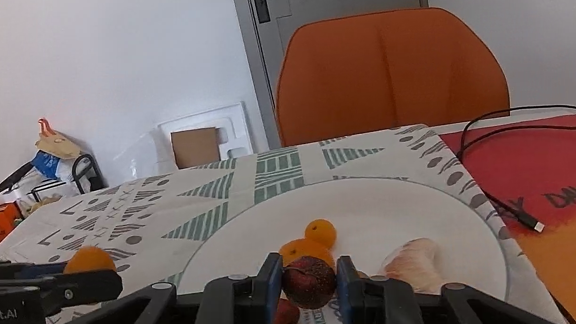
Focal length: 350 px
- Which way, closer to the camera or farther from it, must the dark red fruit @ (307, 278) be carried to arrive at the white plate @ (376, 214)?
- farther
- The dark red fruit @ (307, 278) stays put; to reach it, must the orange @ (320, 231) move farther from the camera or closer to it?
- closer
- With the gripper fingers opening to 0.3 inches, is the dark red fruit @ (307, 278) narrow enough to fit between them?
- no
